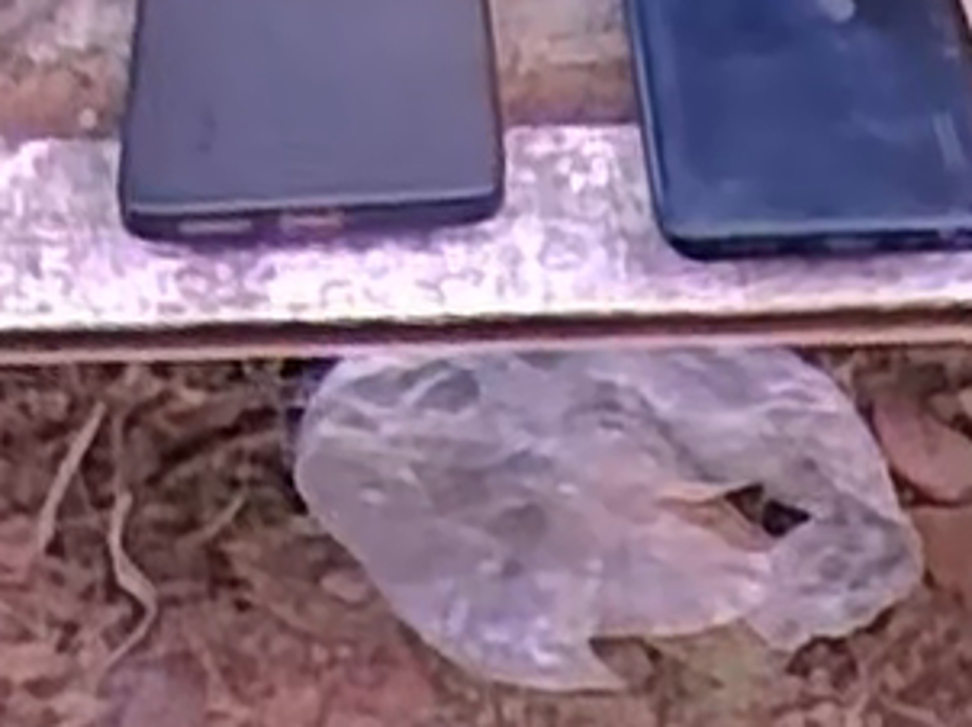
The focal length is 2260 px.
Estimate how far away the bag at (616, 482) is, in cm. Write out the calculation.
Opposite edges: (312, 517), (908, 517)
Real size ≈ 25.9 cm
Apparent size = 908 − 312 = 596 px
Depth = focal length × real size / apparent size = 2260 × 25.9 / 596 = 98.2 cm
